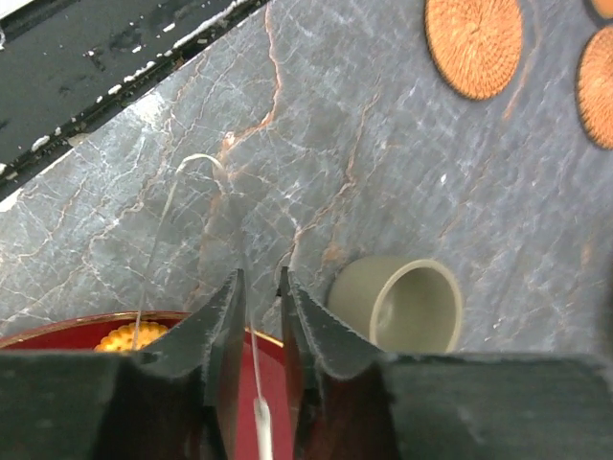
How far is the red tray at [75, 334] laterally from where the fingertips are?
(A) 7.9 cm to the right (B) 7.9 cm to the left
B
How far forward until the jaws are level with the orange round at [610, 98]?
(A) 4.0 cm (B) 7.4 cm (C) 24.8 cm (D) 13.5 cm
C
Tell me the sideways distance I'd have to cover to line up with the orange round at [610, 98].
(A) 31.5 cm to the right (B) 31.5 cm to the left
A
